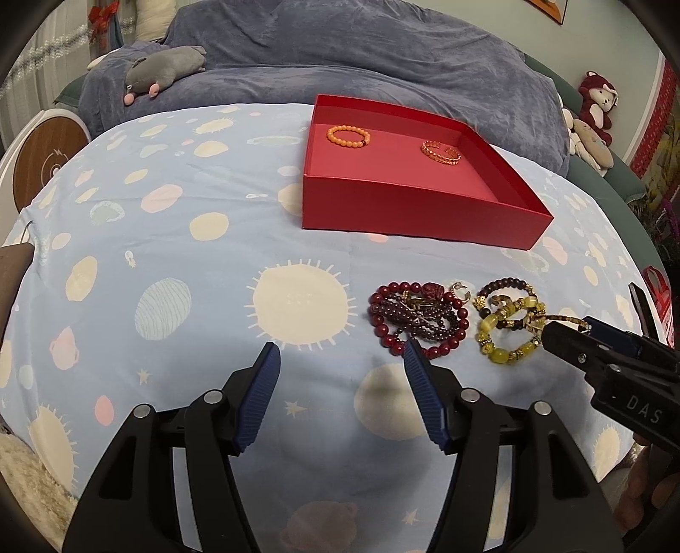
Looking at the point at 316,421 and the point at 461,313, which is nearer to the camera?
the point at 316,421

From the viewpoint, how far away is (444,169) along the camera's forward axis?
30.4cm

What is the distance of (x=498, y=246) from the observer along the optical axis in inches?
8.79

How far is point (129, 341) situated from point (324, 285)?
0.459 feet

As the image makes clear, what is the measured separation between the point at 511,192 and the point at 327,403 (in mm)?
298

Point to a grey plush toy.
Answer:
(164,70)

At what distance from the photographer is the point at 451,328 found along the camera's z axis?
162 millimetres

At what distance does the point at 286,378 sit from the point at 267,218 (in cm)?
12.9

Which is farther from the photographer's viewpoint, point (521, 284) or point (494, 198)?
point (494, 198)

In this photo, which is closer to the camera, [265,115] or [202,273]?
[202,273]

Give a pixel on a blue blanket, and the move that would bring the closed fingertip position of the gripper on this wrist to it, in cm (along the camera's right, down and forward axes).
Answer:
(340, 55), offset (0.1, -102.4, 73.8)

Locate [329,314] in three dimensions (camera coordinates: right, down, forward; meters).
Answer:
(-0.007, 0.024, 0.160)

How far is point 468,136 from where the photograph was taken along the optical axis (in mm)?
330

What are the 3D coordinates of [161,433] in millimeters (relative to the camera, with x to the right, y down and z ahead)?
(-58, 51, 59)

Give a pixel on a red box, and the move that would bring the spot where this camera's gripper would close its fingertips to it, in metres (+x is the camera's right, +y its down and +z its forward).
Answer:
(408, 209), offset (0.051, -0.085, 0.056)

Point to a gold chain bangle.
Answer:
(441, 152)

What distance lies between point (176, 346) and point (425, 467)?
0.522 ft

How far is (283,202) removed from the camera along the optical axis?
0.720 feet

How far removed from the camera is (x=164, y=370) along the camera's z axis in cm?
12.1

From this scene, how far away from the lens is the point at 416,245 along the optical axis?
20.7 centimetres

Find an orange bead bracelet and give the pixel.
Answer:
(347, 137)

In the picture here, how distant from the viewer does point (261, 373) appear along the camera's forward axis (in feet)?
0.306

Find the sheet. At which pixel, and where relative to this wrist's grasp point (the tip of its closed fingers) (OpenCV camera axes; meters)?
(170, 238), offset (-0.137, -0.065, 0.048)
